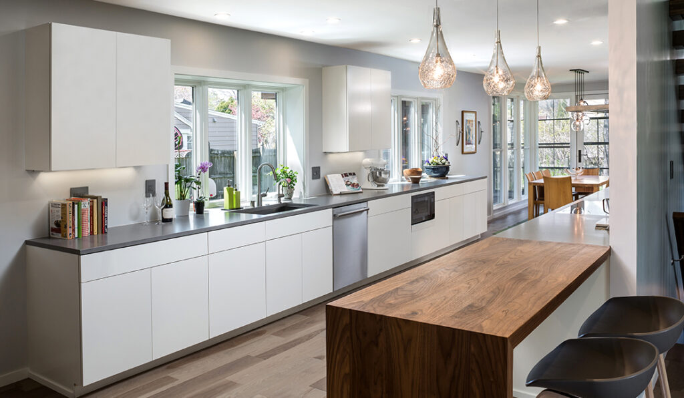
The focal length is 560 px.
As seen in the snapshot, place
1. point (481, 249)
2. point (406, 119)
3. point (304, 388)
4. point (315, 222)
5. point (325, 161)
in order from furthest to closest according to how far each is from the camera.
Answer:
point (406, 119)
point (325, 161)
point (315, 222)
point (304, 388)
point (481, 249)

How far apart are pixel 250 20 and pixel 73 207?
2.06 meters

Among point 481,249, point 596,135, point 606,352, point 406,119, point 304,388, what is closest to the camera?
point 606,352

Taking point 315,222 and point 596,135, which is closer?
point 315,222

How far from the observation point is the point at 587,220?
365 cm

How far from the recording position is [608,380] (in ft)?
5.05

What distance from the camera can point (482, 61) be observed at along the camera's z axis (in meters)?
7.48

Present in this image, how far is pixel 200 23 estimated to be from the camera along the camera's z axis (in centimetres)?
446

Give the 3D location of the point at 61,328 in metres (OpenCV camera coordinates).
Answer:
(-1.59, 0.74, 3.18)

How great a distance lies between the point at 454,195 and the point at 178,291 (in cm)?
432

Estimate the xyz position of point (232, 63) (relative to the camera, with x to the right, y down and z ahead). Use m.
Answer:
(-0.93, -1.15, 4.75)

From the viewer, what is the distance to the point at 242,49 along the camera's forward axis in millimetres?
4840

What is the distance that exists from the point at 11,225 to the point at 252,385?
1726 mm

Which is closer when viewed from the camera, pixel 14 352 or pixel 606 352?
pixel 606 352

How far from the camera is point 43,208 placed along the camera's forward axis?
347 centimetres

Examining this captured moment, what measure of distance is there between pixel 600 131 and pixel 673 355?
26.3 ft

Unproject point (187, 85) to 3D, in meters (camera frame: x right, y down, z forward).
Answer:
(-1.28, -0.94, 4.64)

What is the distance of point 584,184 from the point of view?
25.7 ft

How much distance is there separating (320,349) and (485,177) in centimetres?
475

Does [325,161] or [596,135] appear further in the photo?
[596,135]

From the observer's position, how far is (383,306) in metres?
1.81

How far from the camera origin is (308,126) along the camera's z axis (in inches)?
218

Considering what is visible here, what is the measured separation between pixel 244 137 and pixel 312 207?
3.31 ft
